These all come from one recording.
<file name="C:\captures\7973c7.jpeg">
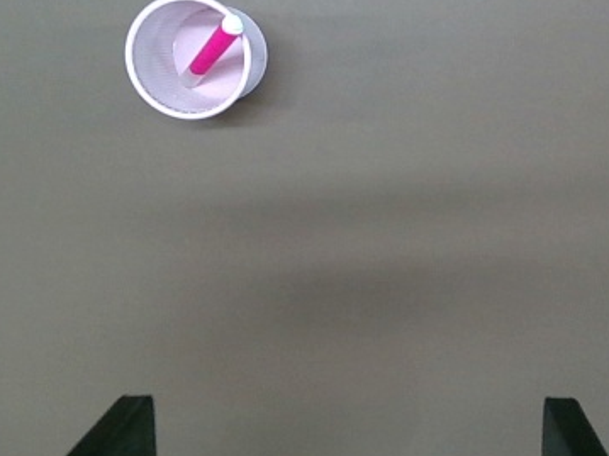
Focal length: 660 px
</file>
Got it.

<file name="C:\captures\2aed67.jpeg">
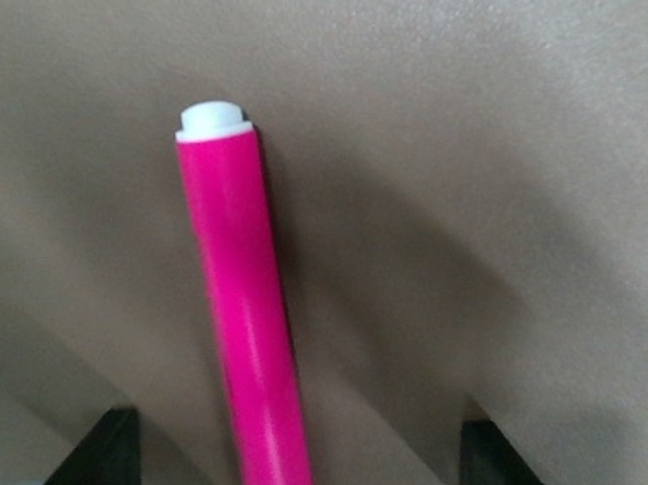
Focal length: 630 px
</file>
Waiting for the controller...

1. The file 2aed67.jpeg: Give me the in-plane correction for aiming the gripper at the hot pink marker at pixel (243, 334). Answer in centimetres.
left: 1.0 cm and up: 3.7 cm
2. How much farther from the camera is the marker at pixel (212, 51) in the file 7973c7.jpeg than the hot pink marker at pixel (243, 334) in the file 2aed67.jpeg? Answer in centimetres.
38.0 cm
